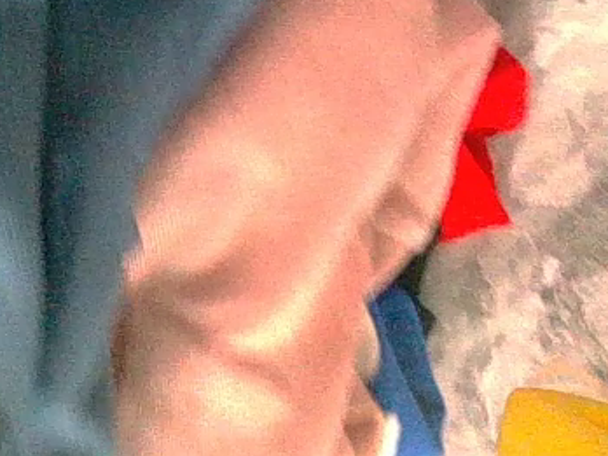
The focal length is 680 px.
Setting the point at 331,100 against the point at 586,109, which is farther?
the point at 586,109

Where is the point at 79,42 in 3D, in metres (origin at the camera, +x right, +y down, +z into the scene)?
(-0.030, -0.025, 0.087)

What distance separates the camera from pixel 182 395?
4.46 inches

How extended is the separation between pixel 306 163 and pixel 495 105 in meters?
0.083

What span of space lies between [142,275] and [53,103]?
3.1 centimetres

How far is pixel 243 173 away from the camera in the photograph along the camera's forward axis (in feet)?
0.323

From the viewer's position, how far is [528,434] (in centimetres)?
9.4

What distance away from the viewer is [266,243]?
0.104m

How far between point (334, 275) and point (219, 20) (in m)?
0.048

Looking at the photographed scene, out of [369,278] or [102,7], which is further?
[369,278]

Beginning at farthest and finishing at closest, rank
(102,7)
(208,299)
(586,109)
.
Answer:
(586,109) → (208,299) → (102,7)

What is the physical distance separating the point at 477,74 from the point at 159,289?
0.073 meters

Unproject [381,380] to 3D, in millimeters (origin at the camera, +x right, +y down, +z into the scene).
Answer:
(16, 32, 152)

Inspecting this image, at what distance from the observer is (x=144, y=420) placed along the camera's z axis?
11.5 cm

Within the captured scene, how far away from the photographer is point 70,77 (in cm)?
8.6

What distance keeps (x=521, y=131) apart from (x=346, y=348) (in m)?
0.096

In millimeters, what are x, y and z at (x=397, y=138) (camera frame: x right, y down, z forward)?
(15, -14, 112)

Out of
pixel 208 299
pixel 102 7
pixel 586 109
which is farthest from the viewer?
pixel 586 109

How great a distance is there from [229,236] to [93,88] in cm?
2.9

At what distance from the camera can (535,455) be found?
0.092 metres

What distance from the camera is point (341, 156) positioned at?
0.108 m

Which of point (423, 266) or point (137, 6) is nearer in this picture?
point (137, 6)

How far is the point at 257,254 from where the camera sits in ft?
0.342
